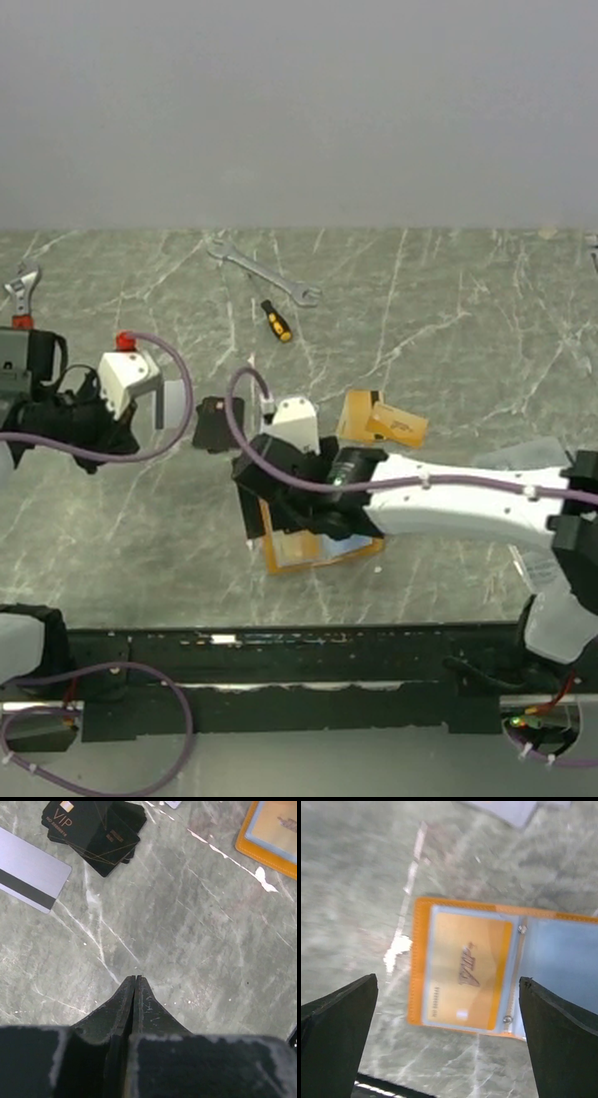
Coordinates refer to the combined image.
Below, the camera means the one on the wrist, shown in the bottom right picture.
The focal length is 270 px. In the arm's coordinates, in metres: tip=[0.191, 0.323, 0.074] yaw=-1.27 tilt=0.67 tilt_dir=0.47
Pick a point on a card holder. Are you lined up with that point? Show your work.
Card holder: at (526, 968)
Going straight down, the gripper lands at: (457, 960)
Error right in the image ≈ 0.049 m
Error up in the image ≈ -0.007 m
Image right, in the arm's axes = (cos(yaw), sin(yaw)) = (cos(-1.27), sin(-1.27)) = (0.296, -0.955)
Image up, in the arm's axes = (-sin(yaw), cos(yaw)) = (0.955, 0.296)
Move = error right × image right + error up × image up = 0.049 × (0.296, -0.955) + (-0.007) × (0.955, 0.296) = (0.008, -0.049) m
New position = tip + move = (0.191, 0.323) + (0.008, -0.049) = (0.199, 0.274) m
Length of the move = √(0.008² + (-0.049)²) = 0.050 m
Lined up (within 0.02 m)? 0.050 ≥ 0.02, so no
